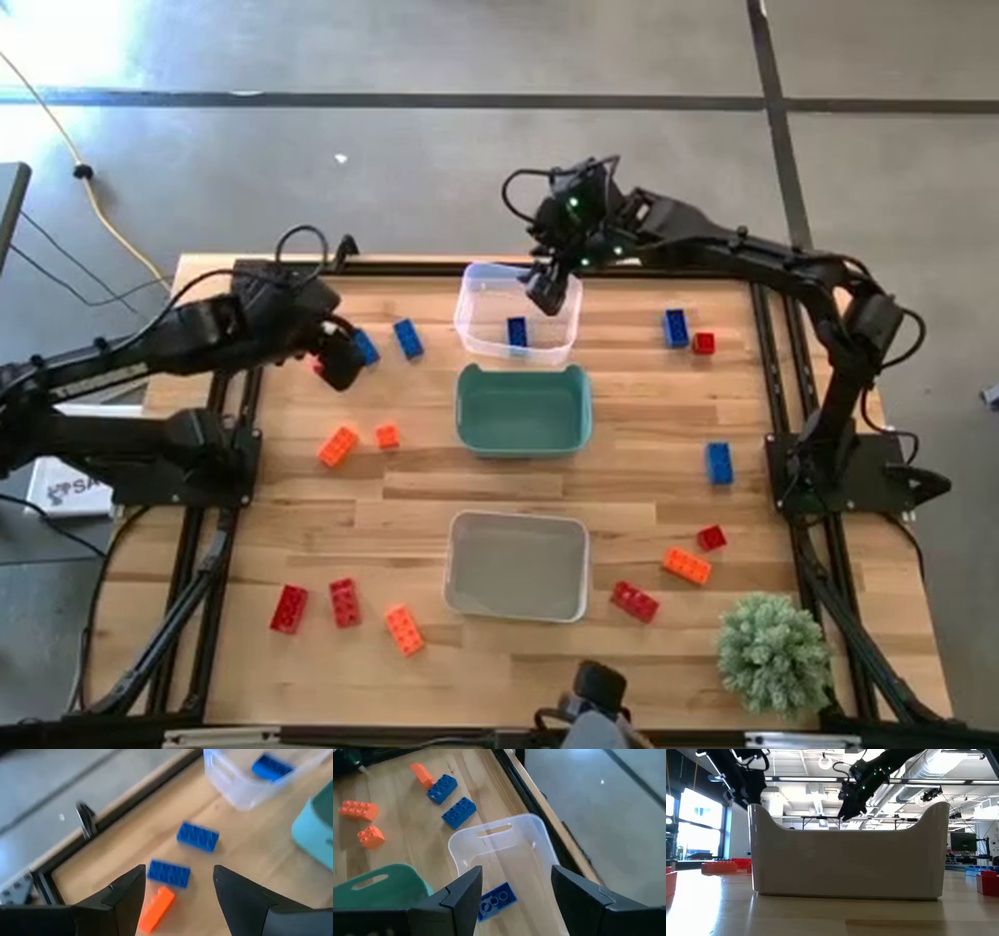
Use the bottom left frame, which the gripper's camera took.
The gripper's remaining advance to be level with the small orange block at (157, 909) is 9.6 centimeters.
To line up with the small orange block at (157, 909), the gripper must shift left.
